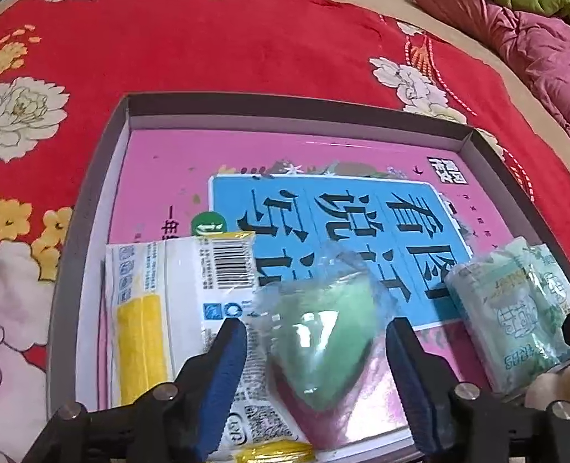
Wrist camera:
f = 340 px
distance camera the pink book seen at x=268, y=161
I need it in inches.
about 8.8 inches

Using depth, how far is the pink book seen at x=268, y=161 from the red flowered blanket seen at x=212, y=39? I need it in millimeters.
about 190 millimeters

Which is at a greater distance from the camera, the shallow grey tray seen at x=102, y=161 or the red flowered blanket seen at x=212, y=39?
the red flowered blanket

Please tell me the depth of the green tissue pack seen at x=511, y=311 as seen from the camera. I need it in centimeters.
about 14.2 centimeters

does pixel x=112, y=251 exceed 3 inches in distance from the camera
yep

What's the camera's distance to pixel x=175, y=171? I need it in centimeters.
about 20.3 centimeters

